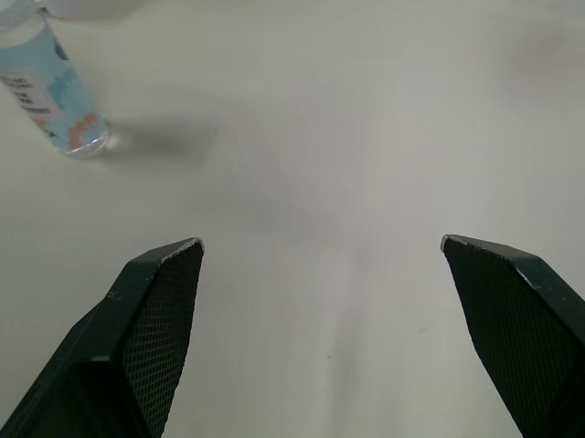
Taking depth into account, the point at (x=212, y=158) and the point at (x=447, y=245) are 0.151 metres apart.
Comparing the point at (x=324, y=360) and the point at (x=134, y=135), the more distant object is the point at (x=134, y=135).
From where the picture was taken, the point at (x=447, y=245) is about 0.101 metres away.
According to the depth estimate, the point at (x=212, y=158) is 0.214 metres from the camera.
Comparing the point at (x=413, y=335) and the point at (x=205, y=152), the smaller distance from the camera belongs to the point at (x=413, y=335).
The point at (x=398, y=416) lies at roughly 0.151 metres from the camera.
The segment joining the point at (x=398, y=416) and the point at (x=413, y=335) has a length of 0.035 metres.
